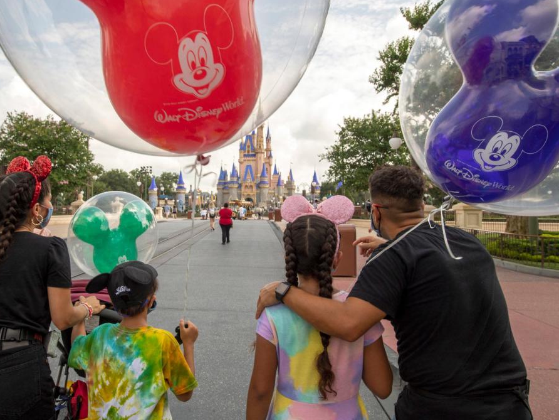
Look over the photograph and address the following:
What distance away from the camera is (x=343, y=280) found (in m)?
9.29

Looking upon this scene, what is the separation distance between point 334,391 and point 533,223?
1474cm

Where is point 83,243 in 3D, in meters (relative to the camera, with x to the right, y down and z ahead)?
(-1.31, 0.23, 2.82)

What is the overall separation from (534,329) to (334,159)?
99.6ft

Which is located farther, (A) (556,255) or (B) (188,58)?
(A) (556,255)

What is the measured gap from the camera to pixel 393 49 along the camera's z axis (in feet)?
84.9

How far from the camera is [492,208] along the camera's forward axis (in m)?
2.18

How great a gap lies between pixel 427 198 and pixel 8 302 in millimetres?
41952

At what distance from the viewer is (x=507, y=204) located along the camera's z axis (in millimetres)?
2177

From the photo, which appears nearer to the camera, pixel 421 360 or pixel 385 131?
pixel 421 360

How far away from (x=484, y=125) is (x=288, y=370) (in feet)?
4.01

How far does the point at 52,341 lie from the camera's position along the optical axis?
2.53m

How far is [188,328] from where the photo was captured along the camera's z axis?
1944 mm

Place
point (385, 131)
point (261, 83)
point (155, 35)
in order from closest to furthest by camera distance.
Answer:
point (155, 35)
point (261, 83)
point (385, 131)

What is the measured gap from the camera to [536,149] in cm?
185

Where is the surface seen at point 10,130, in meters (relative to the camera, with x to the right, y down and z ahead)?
(-21.07, -6.24, 32.48)

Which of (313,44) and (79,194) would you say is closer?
(313,44)

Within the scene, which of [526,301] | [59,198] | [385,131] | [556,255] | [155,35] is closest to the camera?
[155,35]

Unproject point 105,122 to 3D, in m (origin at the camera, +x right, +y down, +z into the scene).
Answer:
(-0.70, -0.35, 1.70)

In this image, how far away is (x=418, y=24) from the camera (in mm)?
22798

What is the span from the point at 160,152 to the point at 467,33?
1352 millimetres

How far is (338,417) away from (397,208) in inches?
31.6

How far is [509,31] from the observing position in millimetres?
1770
